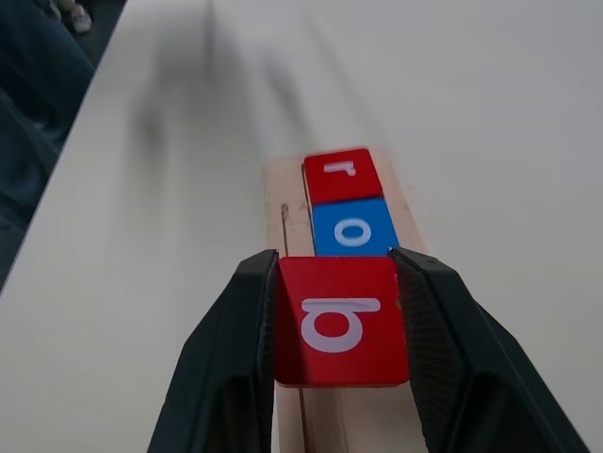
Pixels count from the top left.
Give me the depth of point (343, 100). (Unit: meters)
about 0.215 meters
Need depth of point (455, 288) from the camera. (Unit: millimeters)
about 73 millimeters
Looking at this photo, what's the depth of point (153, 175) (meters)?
about 0.190 meters
